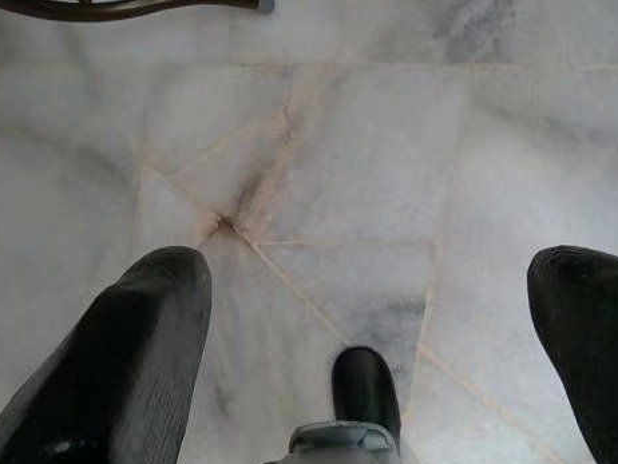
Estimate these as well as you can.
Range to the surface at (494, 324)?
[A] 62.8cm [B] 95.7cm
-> A
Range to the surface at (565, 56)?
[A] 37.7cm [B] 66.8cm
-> B
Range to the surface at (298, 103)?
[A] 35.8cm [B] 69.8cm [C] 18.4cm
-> B
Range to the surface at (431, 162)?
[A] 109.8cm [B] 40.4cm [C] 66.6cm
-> C
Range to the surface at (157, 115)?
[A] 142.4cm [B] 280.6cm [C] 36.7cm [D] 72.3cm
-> D
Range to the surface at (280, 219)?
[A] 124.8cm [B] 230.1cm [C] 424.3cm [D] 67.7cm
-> D
